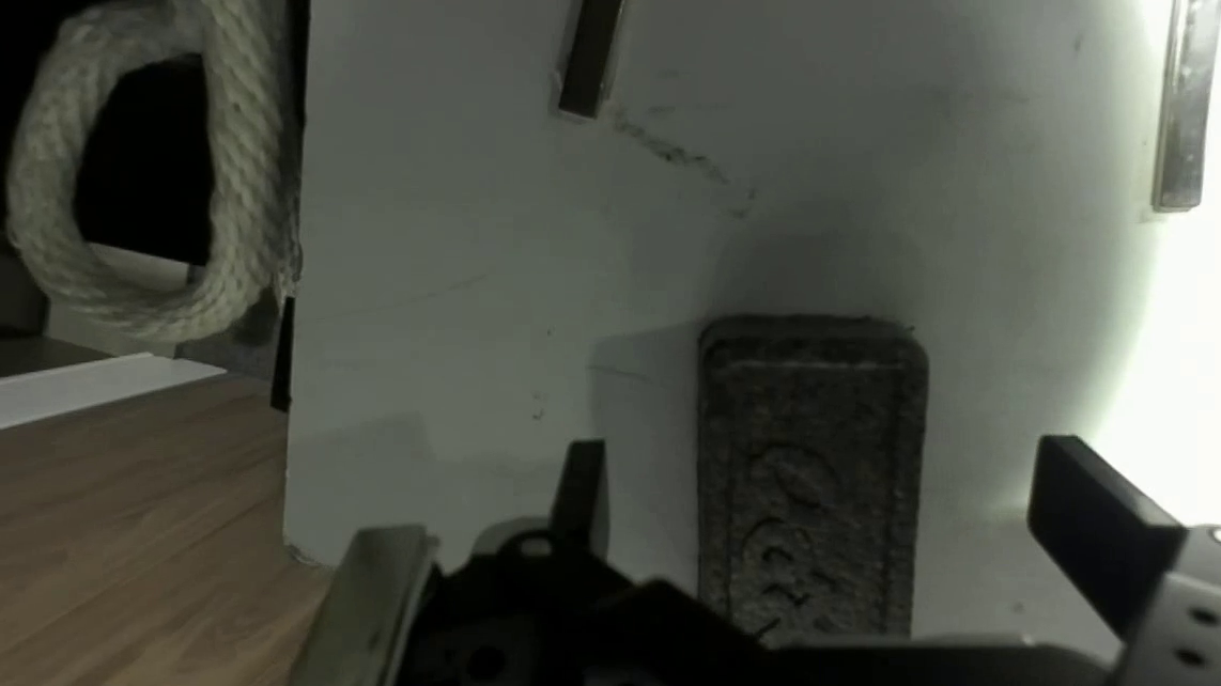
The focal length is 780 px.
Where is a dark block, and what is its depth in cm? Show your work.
Position in the image: (812, 481)
Opposite edges: (697, 480), (920, 480)
Apparent span = 920 − 697 = 223 px
True span ≈ 4.9 cm
Distance = focal length × true span ÷ apparent span = 780 × 4.9 ÷ 223 = 17.1 cm
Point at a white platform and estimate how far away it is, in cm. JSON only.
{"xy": [450, 341], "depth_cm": 20.9}
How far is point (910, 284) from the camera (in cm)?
19.4
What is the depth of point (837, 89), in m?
0.187
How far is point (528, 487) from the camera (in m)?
0.214
